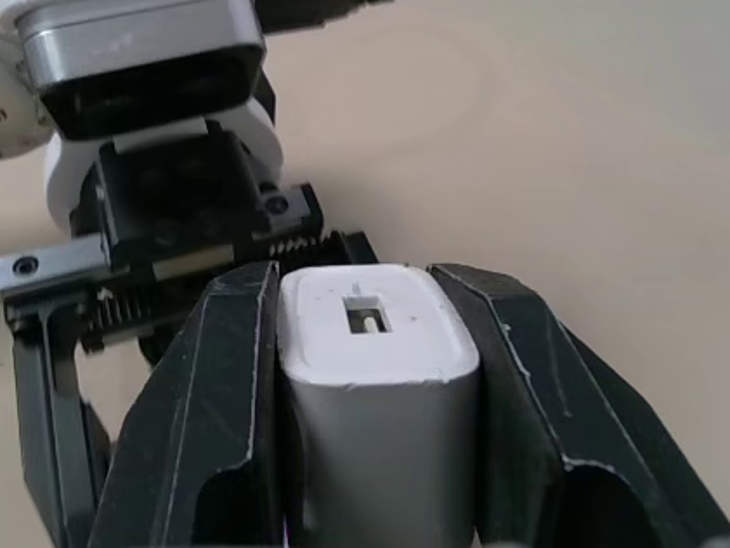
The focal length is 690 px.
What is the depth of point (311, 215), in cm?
16.2
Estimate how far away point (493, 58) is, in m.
0.380
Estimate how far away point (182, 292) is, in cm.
16.0
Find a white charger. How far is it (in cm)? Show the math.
Location: (378, 397)
Endpoints: (300, 436), (475, 431)
Span in pixels = sqrt((475 - 300)^2 + (436 - 431)^2) = 175 px
Actual span: about 1.8 cm
Depth = focal length * actual span / span in pixels = 690 * 1.8 / 175 = 7.1 cm
